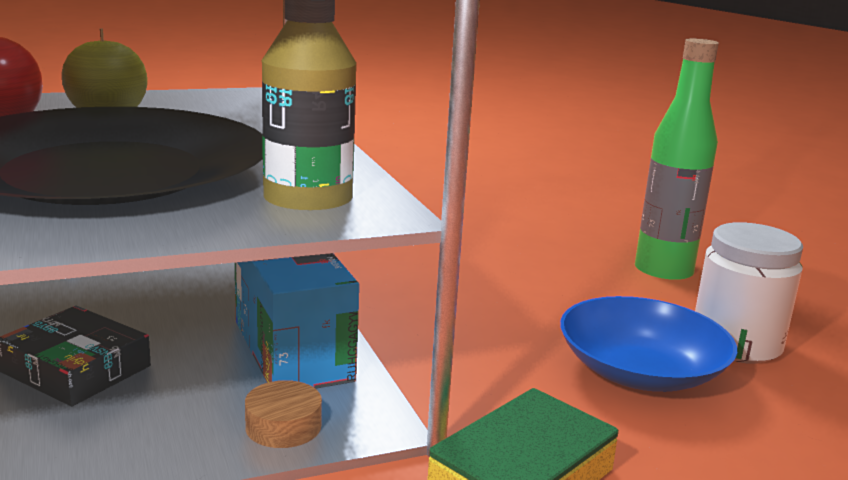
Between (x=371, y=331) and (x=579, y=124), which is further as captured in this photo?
(x=579, y=124)

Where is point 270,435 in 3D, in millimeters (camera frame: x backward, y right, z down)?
(-571, -99, 126)

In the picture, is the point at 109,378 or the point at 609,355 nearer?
the point at 109,378

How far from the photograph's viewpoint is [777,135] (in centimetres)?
148.3

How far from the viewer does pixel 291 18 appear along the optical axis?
52.5cm

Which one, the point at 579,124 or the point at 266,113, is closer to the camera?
the point at 266,113

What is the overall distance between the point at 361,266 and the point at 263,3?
6.692ft

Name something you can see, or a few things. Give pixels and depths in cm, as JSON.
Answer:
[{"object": "jar", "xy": [751, 287], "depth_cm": 70.2}, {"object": "cylinder", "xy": [283, 414], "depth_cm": 57.4}]

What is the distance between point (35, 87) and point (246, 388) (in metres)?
0.28

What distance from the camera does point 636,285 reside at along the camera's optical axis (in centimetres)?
86.9

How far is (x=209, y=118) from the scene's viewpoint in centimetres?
67.7

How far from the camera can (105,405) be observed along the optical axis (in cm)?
60.9

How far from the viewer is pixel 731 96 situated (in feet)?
5.81

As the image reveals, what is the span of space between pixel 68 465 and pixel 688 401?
43.7cm

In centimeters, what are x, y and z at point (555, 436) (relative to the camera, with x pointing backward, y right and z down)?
(-56.0, 8.3, 12.4)

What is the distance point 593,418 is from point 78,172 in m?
0.38

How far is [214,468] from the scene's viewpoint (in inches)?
21.66

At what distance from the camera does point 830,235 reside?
3.396 feet
